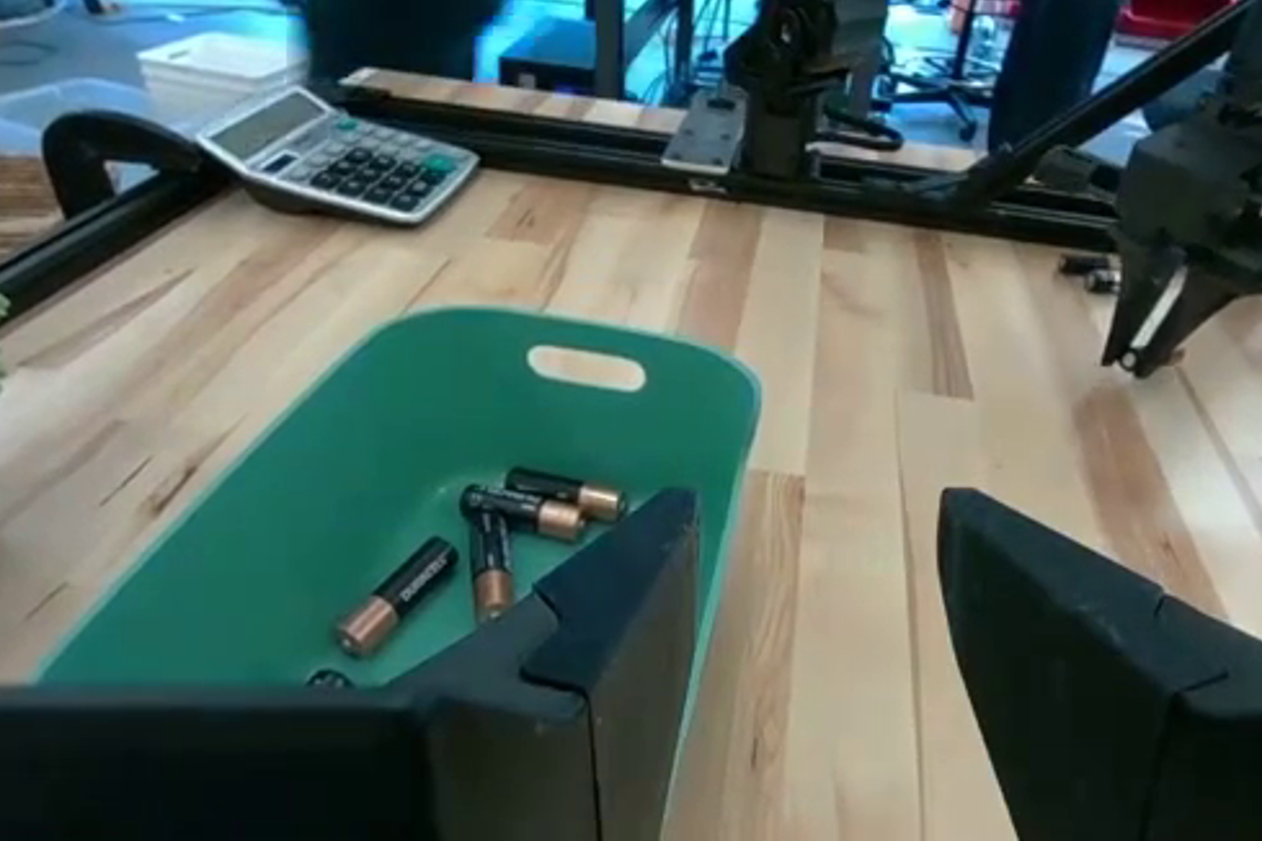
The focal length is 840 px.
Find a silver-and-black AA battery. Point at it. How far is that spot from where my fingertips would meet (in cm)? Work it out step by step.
Where the fingertips would meet: pixel (826, 531), depth: about 11.0 cm
Silver-and-black AA battery: pixel (411, 584), depth: about 29.2 cm
Forward = object depth - fingertip depth = 29.2 - 11.0 = 18.2 cm
Right of the fingertips: about -12.8 cm
Down from the fingertips: about 5.1 cm
Straight-line distance = sqrt(forward^2 + right^2 + down^2) = sqrt(18.2^2 + (-12.8)^2 + 5.1^2) = 22.8 cm
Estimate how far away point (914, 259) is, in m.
0.579
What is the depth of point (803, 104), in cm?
59.3
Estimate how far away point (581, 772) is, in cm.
5.5
